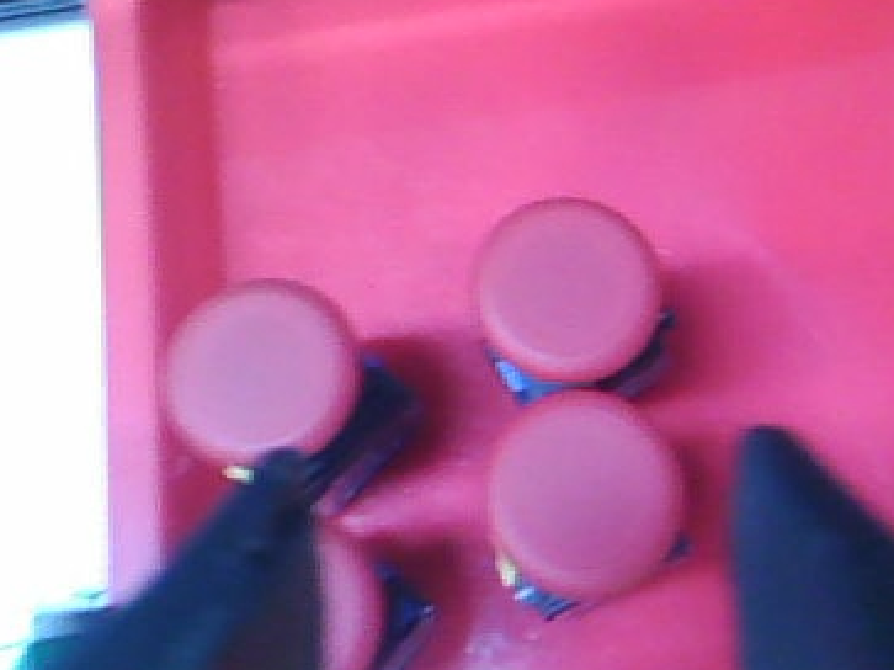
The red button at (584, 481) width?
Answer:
3.6 cm.
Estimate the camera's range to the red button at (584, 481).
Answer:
22.4 cm.
